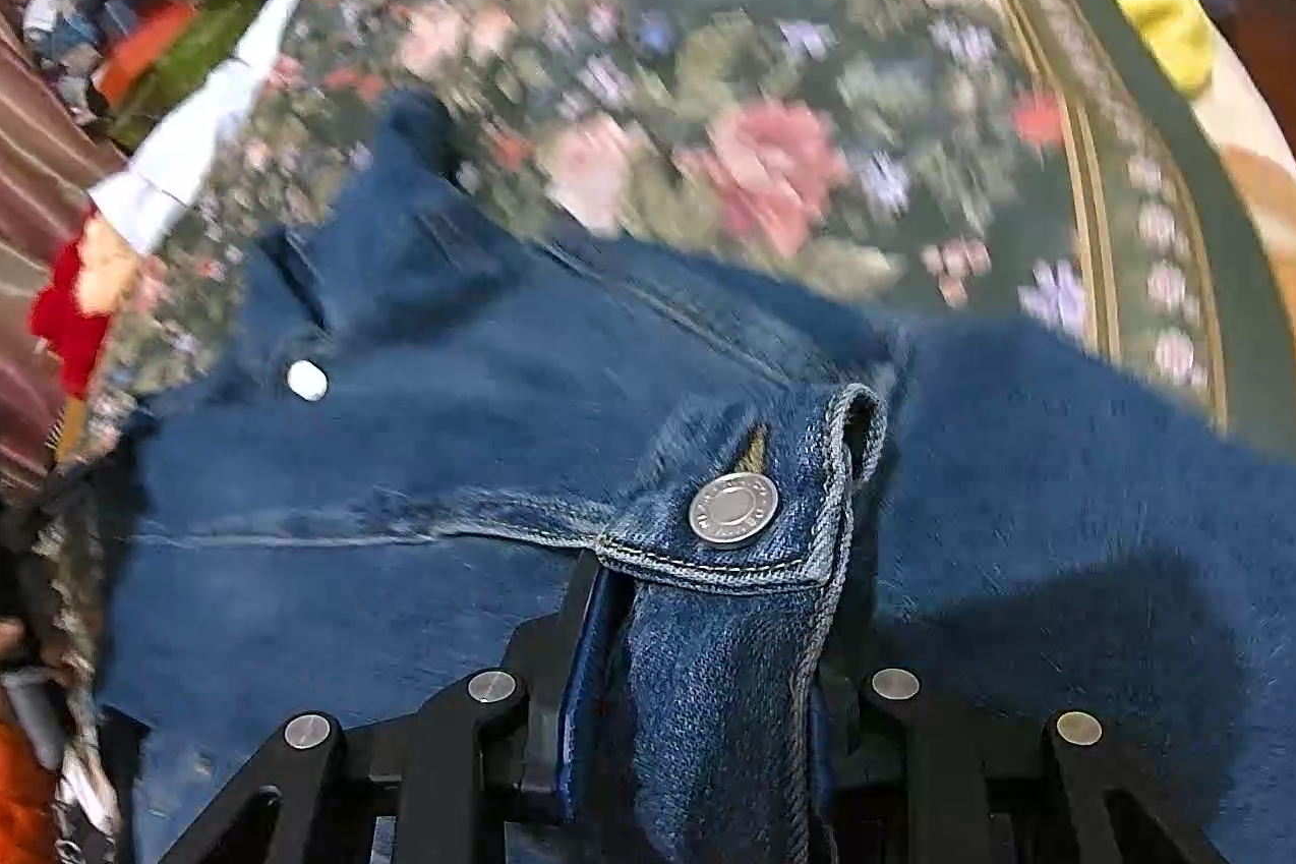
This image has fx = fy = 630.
In camera terms, the target is the round metal snap button at (731,511): what left/right, up/down and forward/back move should the thick denim cuff at (734,562) make to get there? [inches]
0.0 inches to the left, 0.3 inches up and 0.3 inches forward.

Compared with 1.1 inches, is the round metal snap button at (731,511) wider? (yes/no)
No.

